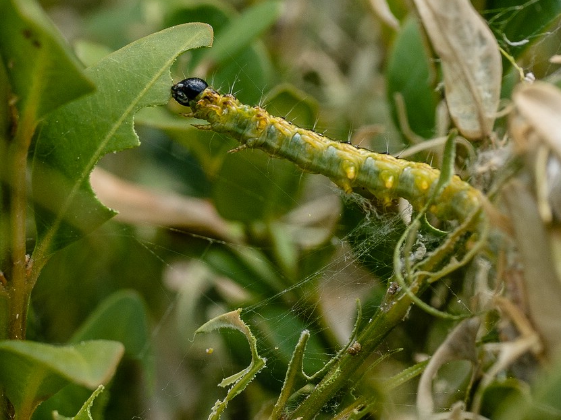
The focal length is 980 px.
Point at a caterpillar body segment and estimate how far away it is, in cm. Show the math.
Location: (328, 153)
Edge pixels: (171, 91), (476, 211)
Span in pixels = √((476 − 171)² + (211 − 91)²) = 328 px
Actual span ≈ 2.9 cm
Depth = focal length × actual span ÷ span in pixels = 980 × 2.9 ÷ 328 = 8.7 cm
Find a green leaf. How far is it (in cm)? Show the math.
Location: (101, 131)
Edge pixels: (34, 255), (188, 23)
Span in pixels = √((188 − 34)² + (255 − 23)²) = 278 px
Actual span ≈ 2.1 cm
Depth = focal length × actual span ÷ span in pixels = 980 × 2.1 ÷ 278 = 7.4 cm
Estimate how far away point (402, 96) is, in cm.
10.4
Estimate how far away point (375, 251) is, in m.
0.09
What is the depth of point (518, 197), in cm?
6.2
